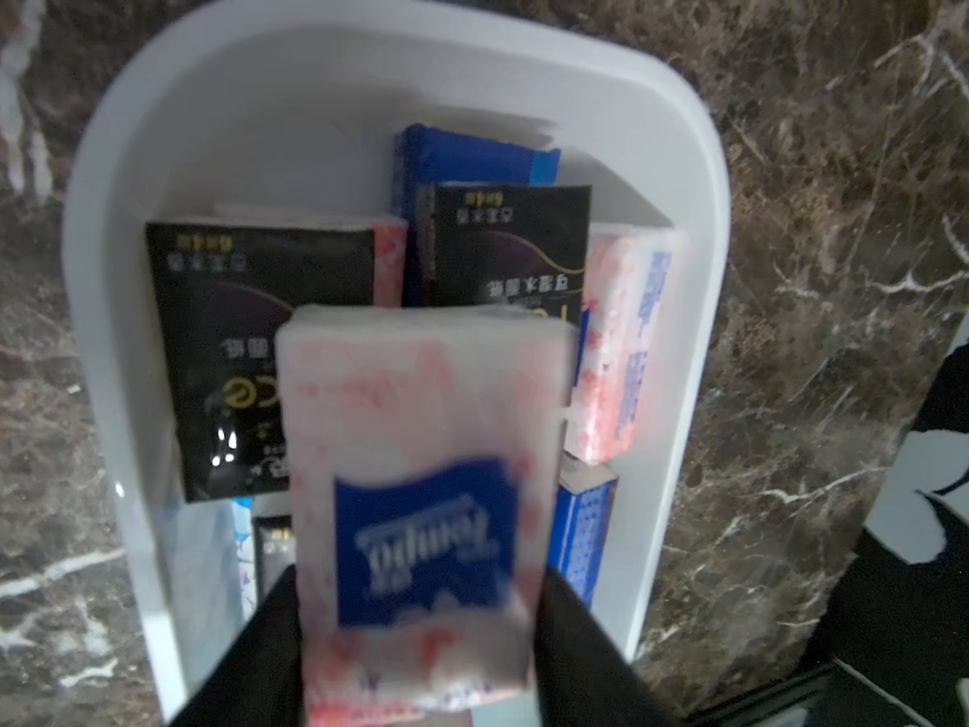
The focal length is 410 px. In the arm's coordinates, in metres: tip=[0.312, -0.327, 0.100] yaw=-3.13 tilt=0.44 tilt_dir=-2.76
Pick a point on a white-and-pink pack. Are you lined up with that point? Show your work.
White-and-pink pack: pixel (424, 397)
Where the gripper would land: (428, 584)
Offset right in the image ≈ -0.004 m
Offset up in the image ≈ 0.049 m
Image right, in the arm's axes = (cos(yaw), sin(yaw)) = (cos(-3.13), sin(-3.13)) = (-1.000, -0.012)
Image up, in the arm's axes = (-sin(yaw), cos(yaw)) = (0.012, -1.000)
Move = offset right · image right + offset up · image up = -0.004 · (-1.000, -0.012) + 0.049 · (0.012, -1.000) = (0.005, -0.049) m
Target = tip + move = (0.312, -0.327) + (0.005, -0.049) = (0.317, -0.376) m
Length of the move = √(0.005² + (-0.049)²) = 0.049 m
Lined up (within 0.02 m)? 0.049 ≥ 0.02, so no
